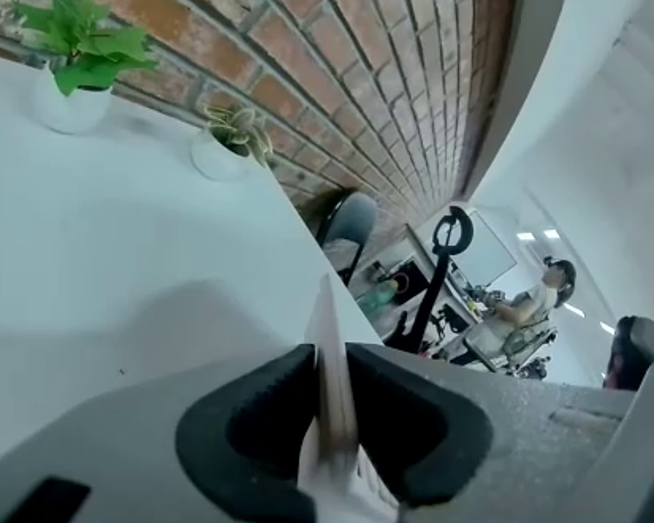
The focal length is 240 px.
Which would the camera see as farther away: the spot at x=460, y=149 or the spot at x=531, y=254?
The spot at x=531, y=254
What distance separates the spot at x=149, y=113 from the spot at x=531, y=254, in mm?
Approx. 4864 mm
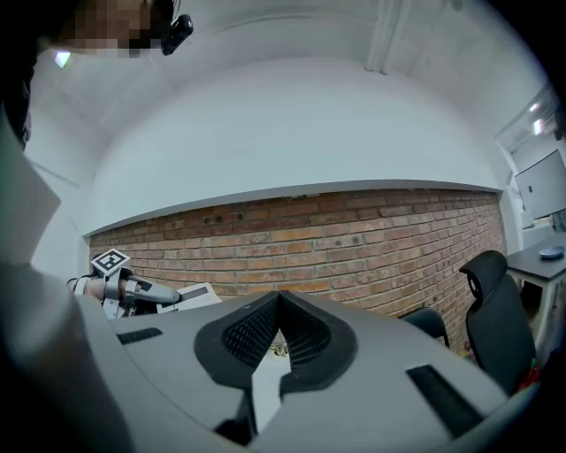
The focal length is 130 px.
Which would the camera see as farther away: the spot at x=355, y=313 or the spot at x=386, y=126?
The spot at x=386, y=126
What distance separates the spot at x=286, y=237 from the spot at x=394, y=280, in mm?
Approx. 586 mm
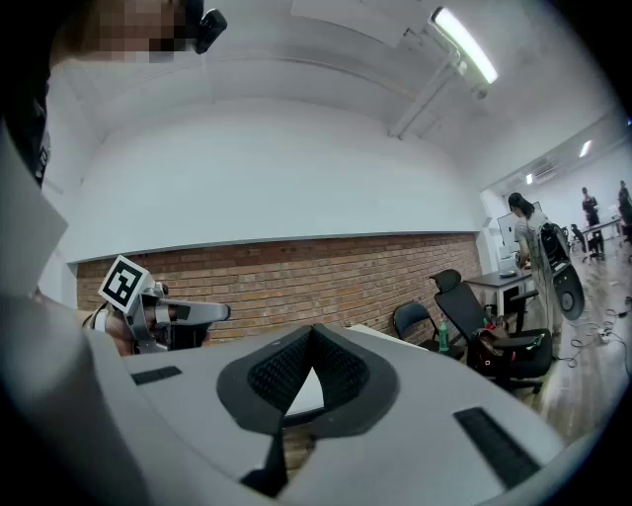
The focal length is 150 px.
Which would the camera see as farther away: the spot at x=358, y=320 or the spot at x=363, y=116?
The spot at x=363, y=116
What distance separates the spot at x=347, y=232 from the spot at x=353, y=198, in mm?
Approx. 320 mm
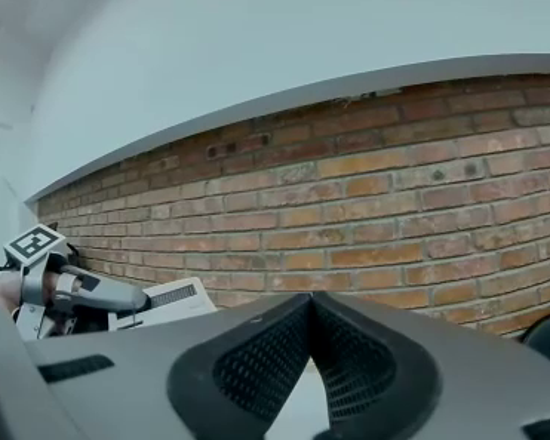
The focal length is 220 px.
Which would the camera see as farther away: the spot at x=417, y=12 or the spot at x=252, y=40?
The spot at x=252, y=40
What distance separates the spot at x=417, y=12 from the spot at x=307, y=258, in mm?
Approx. 683 mm
